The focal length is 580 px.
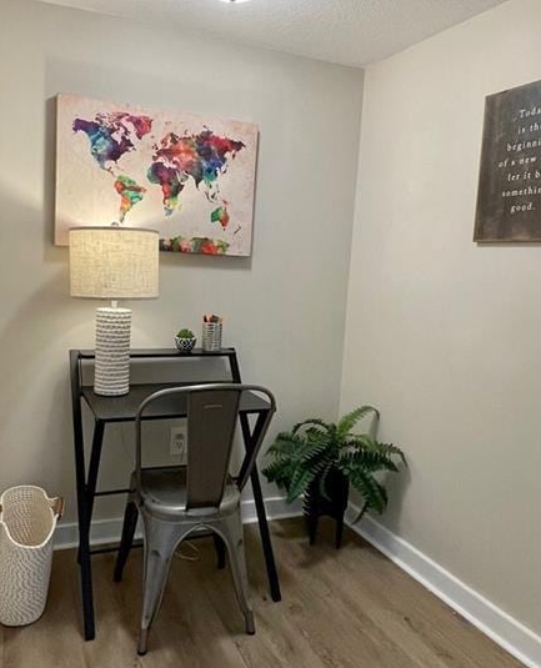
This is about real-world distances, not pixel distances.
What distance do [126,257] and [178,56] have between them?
3.00ft

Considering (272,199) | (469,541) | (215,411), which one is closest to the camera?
(215,411)

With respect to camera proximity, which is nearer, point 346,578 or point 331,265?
point 346,578

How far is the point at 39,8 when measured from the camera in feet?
6.95

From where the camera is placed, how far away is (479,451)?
6.90 feet

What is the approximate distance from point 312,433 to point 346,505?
1.23ft

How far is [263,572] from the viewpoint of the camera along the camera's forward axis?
2296 mm

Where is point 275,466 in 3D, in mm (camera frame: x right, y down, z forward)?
(20, 586, 2532)

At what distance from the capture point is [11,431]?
2.24 meters

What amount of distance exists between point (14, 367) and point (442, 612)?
187cm

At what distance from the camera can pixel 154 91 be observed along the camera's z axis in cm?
232

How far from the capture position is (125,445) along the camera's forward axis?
243cm

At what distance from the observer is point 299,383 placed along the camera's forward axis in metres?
2.76

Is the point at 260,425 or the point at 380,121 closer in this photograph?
the point at 260,425

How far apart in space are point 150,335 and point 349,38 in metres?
1.43

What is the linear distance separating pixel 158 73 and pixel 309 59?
688mm

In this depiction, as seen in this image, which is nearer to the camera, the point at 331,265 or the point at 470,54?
the point at 470,54

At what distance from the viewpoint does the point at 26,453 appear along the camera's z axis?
2.27 meters

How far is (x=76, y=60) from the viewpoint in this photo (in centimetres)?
219

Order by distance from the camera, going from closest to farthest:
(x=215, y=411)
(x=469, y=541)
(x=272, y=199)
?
(x=215, y=411) → (x=469, y=541) → (x=272, y=199)

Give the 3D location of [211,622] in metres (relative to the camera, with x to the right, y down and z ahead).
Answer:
(-0.20, 1.00, 1.95)

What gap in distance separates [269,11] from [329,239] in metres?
0.98

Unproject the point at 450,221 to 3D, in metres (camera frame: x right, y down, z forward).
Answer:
(0.68, -0.42, 2.25)
